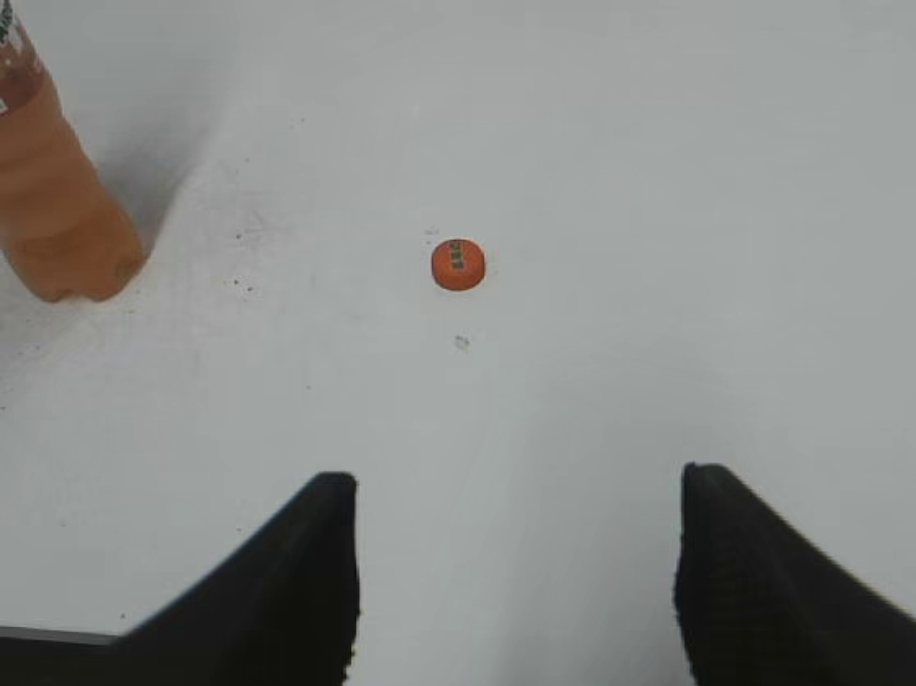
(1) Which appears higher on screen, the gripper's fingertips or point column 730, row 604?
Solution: the gripper's fingertips
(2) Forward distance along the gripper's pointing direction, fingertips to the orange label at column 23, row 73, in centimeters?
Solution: 27.4 centimeters
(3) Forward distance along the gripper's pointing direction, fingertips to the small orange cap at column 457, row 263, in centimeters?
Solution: 32.0 centimeters
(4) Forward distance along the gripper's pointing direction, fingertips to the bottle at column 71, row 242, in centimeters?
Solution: 30.0 centimeters
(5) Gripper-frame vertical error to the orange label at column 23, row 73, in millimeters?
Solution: up 43 millimeters
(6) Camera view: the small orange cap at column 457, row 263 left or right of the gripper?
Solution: left
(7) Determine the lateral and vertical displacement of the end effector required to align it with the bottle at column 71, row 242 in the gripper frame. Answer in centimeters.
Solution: left 21.8 centimeters / down 3.9 centimeters
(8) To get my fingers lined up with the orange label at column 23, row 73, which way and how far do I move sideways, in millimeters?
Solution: left 208 millimeters
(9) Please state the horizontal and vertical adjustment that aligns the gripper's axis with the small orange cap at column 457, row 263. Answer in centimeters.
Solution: left 2.9 centimeters / down 5.7 centimeters
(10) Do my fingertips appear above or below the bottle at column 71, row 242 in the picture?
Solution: below
